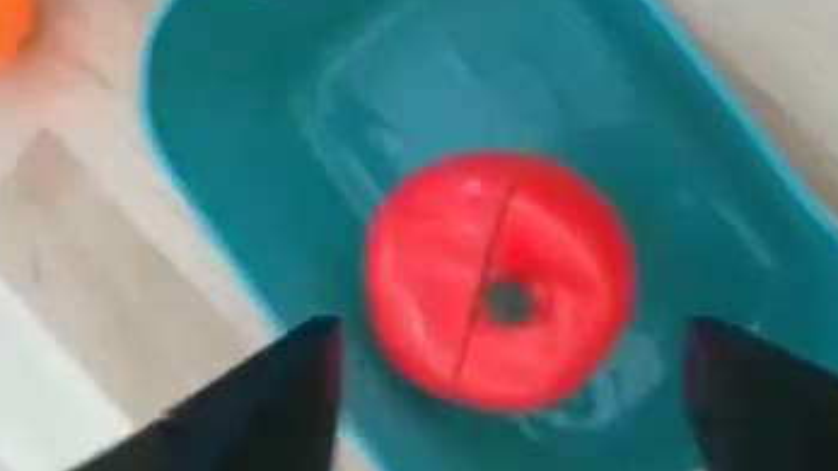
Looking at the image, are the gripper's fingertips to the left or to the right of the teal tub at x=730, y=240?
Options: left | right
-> left
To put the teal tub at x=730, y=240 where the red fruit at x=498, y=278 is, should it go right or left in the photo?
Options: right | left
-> left
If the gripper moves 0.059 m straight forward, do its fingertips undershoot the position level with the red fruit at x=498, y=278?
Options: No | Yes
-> No
